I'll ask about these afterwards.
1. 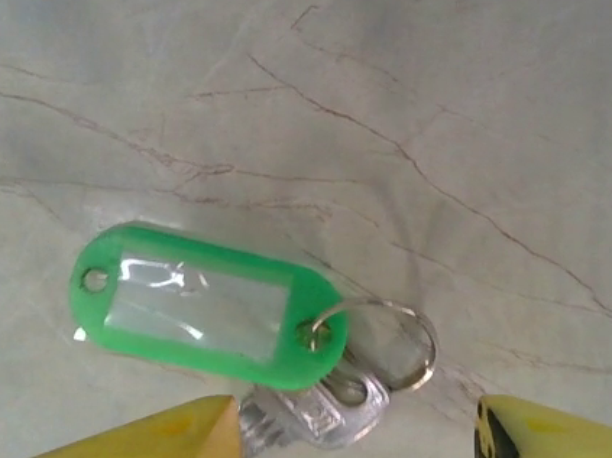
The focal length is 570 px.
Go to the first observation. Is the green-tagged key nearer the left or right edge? Left
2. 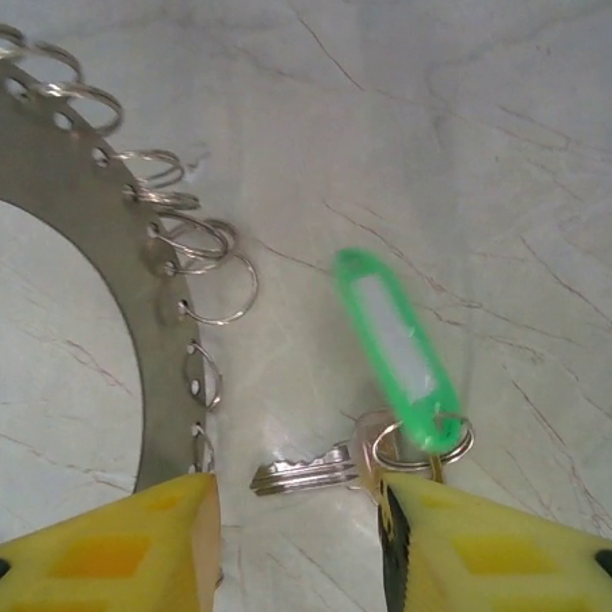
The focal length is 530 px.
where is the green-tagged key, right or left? Right
